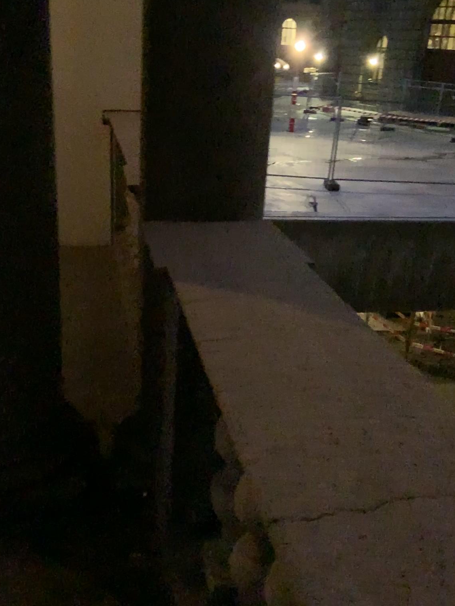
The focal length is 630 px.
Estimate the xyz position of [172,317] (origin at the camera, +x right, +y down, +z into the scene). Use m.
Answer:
(-0.17, 0.04, 1.92)

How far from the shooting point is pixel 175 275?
1.39 meters

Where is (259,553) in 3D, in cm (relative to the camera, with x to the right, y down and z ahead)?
(6, 46, 121)

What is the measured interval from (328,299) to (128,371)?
184 cm

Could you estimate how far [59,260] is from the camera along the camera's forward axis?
432 cm

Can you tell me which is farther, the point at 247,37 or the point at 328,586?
the point at 247,37

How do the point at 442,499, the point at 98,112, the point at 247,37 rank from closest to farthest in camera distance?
the point at 442,499
the point at 247,37
the point at 98,112

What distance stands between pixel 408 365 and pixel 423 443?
280 millimetres

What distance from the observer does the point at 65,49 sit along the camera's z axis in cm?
421

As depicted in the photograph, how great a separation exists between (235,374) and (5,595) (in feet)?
4.09

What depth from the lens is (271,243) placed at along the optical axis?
1686 mm

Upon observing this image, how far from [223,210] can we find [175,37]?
0.52 metres

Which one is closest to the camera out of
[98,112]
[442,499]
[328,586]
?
[328,586]

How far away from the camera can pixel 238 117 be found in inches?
72.3

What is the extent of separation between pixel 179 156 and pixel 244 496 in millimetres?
1034

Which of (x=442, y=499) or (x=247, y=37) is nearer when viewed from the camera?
(x=442, y=499)

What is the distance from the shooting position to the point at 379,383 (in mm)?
996

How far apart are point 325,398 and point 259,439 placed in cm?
14

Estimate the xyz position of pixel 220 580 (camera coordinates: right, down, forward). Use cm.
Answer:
(-2, 62, 145)

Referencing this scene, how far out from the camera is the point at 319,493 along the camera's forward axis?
0.75m

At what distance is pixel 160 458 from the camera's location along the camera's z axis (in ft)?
6.90

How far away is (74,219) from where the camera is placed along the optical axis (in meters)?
4.59
